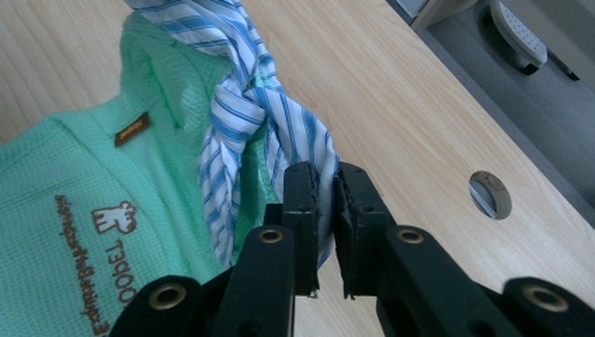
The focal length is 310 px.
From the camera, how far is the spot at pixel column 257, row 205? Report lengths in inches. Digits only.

4.2

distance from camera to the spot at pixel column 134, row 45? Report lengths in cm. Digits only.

14.7

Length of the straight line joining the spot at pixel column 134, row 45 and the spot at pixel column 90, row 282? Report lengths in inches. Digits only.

5.2

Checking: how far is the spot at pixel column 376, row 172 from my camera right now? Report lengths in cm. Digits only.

26.2

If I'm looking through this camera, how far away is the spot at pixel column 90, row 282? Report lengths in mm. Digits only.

172

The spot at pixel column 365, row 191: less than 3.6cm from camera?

no

